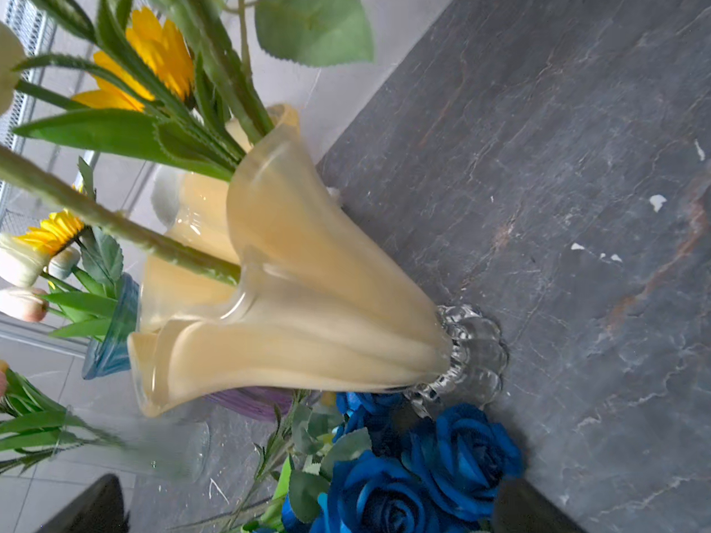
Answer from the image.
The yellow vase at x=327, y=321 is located 88 mm from the end effector's fingertips.
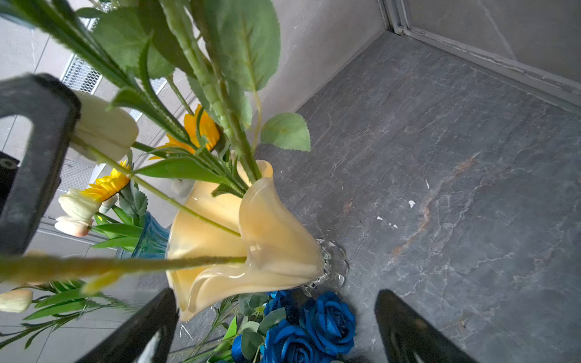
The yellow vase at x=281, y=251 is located 101 mm from the end effector's fingertips.
